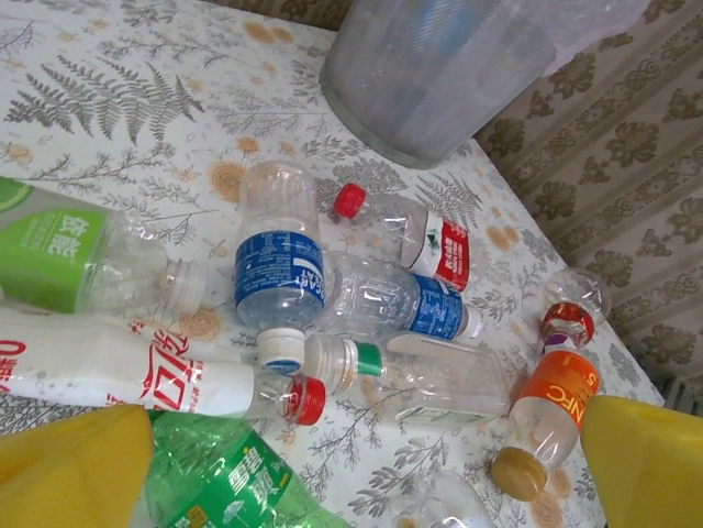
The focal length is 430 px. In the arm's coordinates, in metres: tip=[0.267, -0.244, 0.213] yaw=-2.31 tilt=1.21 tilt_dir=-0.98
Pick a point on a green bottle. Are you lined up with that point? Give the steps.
Green bottle: at (215, 475)
Going straight down, the gripper lands at: (195, 518)
Gap right in the picture ≈ 0.004 m
Gap up in the picture ≈ 0.017 m
Picture right, in the arm's axes = (cos(yaw), sin(yaw)) = (cos(-2.31), sin(-2.31)) = (-0.674, -0.739)
Picture up, in the arm's axes = (-sin(yaw), cos(yaw)) = (0.739, -0.674)
Move = gap right * picture right + gap up * picture up = 0.004 * (-0.674, -0.739) + 0.017 * (0.739, -0.674) = (0.010, -0.014) m
New position = tip + move = (0.267, -0.244) + (0.010, -0.014) = (0.277, -0.258) m
Length of the move = sqrt(0.010^2 + (-0.014)^2) = 0.017 m
Lined up (within 0.02 m)? 0.017 < 0.02, so yes
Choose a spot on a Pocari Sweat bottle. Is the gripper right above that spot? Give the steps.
Pocari Sweat bottle: at (279, 283)
Going straight down, the gripper lands at: (195, 518)
Gap right in the picture ≈ 0.022 m
Gap up in the picture ≈ 0.134 m
Picture right, in the arm's axes = (cos(yaw), sin(yaw)) = (cos(-2.31), sin(-2.31)) = (-0.674, -0.739)
Picture up, in the arm's axes = (-sin(yaw), cos(yaw)) = (0.739, -0.674)
Move = gap right * picture right + gap up * picture up = 0.022 * (-0.674, -0.739) + 0.134 * (0.739, -0.674) = (0.084, -0.107) m
New position = tip + move = (0.267, -0.244) + (0.084, -0.107) = (0.351, -0.351) m
Length of the move = sqrt(0.084^2 + (-0.107)^2) = 0.136 m
Lined up (within 0.02 m)? 0.136 >= 0.02, so no
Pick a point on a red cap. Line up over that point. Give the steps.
Red cap: at (349, 198)
Going straight down, the gripper lands at: (195, 518)
Gap right in the picture ≈ 0.085 m
Gap up in the picture ≈ 0.268 m
Picture right, in the arm's axes = (cos(yaw), sin(yaw)) = (cos(-2.31), sin(-2.31)) = (-0.674, -0.739)
Picture up, in the arm's axes = (-sin(yaw), cos(yaw)) = (0.739, -0.674)
Move = gap right * picture right + gap up * picture up = 0.085 * (-0.674, -0.739) + 0.268 * (0.739, -0.674) = (0.141, -0.243) m
New position = tip + move = (0.267, -0.244) + (0.141, -0.243) = (0.408, -0.487) m
Length of the move = sqrt(0.141^2 + (-0.243)^2) = 0.281 m
Lined up already (within 0.02 m)? 0.281 >= 0.02, so no
